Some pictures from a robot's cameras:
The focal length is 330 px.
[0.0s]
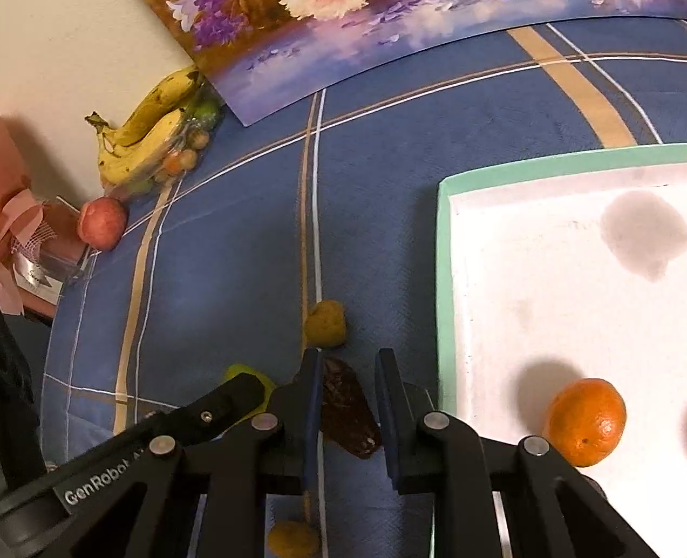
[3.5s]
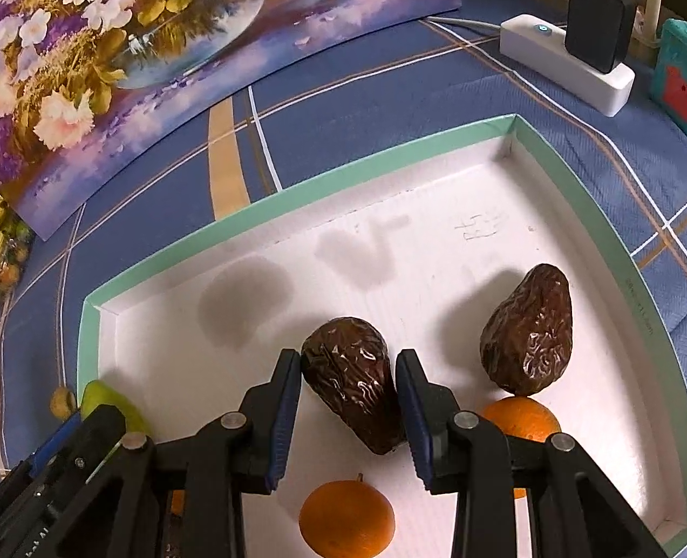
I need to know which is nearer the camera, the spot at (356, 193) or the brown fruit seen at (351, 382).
Out of the spot at (356, 193) and the brown fruit seen at (351, 382), closest to the camera is the brown fruit seen at (351, 382).
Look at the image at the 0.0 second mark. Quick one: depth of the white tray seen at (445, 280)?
The image puts the white tray seen at (445, 280) at a depth of 5.4 inches.
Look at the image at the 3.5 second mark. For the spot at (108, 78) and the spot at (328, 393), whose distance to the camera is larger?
Out of the spot at (108, 78) and the spot at (328, 393), the one further from the camera is the spot at (108, 78).
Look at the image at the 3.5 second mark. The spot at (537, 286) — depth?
The z-distance from the camera to the spot at (537, 286) is 4.3 inches.
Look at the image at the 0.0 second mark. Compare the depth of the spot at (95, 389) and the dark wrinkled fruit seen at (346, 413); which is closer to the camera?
Comparing the spot at (95, 389) with the dark wrinkled fruit seen at (346, 413), the nearer to the camera is the dark wrinkled fruit seen at (346, 413).
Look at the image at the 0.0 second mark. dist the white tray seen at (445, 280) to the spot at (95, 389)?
As the crow flies, the white tray seen at (445, 280) to the spot at (95, 389) is 15.6 inches.
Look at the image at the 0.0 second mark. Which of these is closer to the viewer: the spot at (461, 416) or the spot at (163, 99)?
Looking at the spot at (461, 416) and the spot at (163, 99), the camera sits closer to the spot at (461, 416).
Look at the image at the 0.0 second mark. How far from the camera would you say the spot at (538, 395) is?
Relative to the camera, the spot at (538, 395) sits at a depth of 4.7 inches.
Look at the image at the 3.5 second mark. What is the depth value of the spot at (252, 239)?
Measured from the camera, the spot at (252, 239) is 6.9 inches away.
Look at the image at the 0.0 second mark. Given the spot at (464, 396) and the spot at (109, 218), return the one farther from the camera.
Out of the spot at (464, 396) and the spot at (109, 218), the one further from the camera is the spot at (109, 218).
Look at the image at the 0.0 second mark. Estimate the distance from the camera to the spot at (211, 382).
From the lens, the spot at (211, 382) is about 8.3 inches away.
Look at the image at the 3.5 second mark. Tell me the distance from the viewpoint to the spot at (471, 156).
The range from the camera to the spot at (471, 156) is 6.3 inches.
